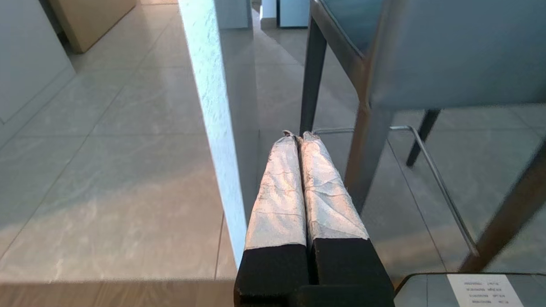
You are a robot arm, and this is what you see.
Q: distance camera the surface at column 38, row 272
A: 74.5 cm
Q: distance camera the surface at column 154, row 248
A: 79.5 cm
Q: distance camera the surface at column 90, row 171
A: 101.6 cm
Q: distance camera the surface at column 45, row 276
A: 73.8 cm
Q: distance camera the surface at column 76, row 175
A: 100.1 cm
